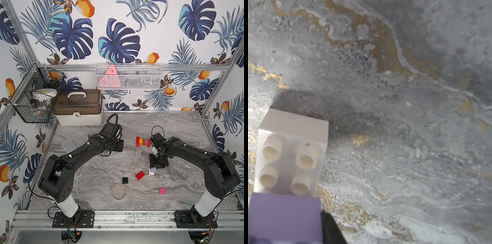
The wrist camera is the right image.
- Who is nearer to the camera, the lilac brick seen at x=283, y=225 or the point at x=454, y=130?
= lilac brick seen at x=283, y=225
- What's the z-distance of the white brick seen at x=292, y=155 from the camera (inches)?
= 3.7
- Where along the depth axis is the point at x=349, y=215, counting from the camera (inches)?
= 5.7
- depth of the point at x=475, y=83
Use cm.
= 11.3
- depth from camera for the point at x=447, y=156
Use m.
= 0.130
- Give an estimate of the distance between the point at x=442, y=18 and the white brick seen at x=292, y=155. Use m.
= 0.080
